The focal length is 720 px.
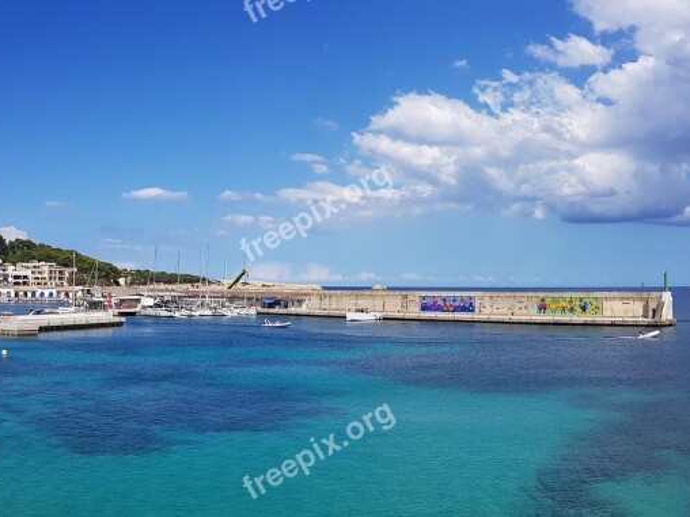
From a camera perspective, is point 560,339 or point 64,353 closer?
point 64,353

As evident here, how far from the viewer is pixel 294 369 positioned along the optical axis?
176 feet

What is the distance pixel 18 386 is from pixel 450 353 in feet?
117

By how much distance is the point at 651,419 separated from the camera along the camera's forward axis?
3445 cm

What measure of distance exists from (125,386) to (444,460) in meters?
24.7

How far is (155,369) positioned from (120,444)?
24.2 metres

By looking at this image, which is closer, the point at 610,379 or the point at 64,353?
the point at 610,379

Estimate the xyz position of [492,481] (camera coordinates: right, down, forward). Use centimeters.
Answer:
(508, 769, 2491)

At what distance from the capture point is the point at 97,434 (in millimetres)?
31281

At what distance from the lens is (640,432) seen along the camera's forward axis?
104ft

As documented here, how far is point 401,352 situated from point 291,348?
11.4 meters

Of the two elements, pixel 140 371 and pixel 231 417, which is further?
pixel 140 371

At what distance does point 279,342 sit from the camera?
77239mm

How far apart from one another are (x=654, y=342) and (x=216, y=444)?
5653 centimetres

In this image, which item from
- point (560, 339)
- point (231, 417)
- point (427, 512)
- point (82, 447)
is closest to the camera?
point (427, 512)

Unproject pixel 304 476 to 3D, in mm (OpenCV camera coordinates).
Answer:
(-1428, 7805, 25805)

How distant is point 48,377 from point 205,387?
37.0 feet

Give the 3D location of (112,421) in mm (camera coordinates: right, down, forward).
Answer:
(-10965, 7685, 34143)

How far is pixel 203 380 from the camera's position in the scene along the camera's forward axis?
4791 centimetres

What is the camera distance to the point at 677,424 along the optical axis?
3360 centimetres

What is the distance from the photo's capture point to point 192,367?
182ft

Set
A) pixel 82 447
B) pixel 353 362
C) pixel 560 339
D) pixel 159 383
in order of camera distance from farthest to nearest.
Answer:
pixel 560 339, pixel 353 362, pixel 159 383, pixel 82 447

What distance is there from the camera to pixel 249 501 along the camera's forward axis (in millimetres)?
23036
